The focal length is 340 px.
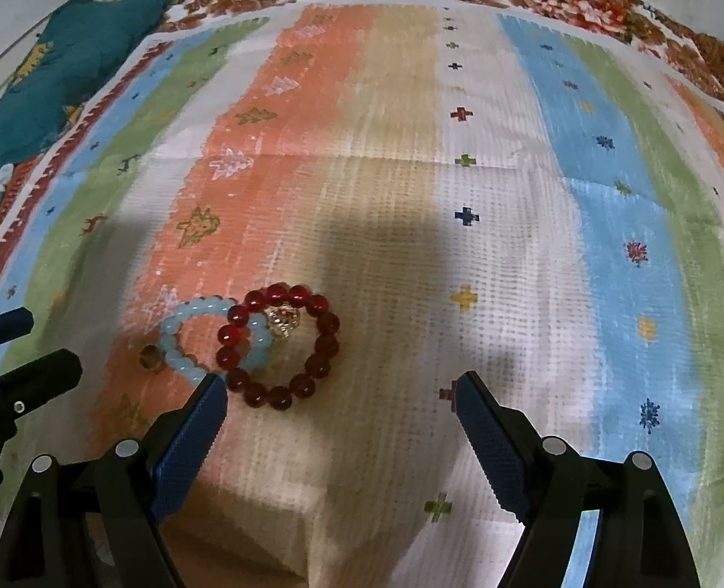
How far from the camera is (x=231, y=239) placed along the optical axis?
0.223 meters

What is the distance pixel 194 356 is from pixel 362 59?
1.166 ft

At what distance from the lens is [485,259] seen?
0.200m

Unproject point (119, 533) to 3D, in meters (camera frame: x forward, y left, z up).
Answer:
(0.039, 0.045, -0.046)

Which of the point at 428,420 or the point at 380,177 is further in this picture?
the point at 380,177

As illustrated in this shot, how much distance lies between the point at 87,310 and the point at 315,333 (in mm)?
197

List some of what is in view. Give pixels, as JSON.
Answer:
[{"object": "overlapping blue bracelet", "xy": [207, 338]}, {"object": "red bracelet", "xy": [279, 346]}]

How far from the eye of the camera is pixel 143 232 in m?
0.237

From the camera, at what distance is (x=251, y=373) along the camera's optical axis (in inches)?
7.10

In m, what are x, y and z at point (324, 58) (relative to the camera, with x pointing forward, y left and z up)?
(0.332, 0.041, 0.283)

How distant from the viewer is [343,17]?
1.274 ft

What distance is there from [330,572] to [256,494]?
0.059m

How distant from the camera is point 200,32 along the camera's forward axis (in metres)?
0.456

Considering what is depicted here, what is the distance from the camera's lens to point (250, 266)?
0.213 metres

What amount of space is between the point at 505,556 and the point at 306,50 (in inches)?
20.28

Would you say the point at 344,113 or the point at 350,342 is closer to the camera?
the point at 350,342

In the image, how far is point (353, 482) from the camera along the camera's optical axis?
152mm
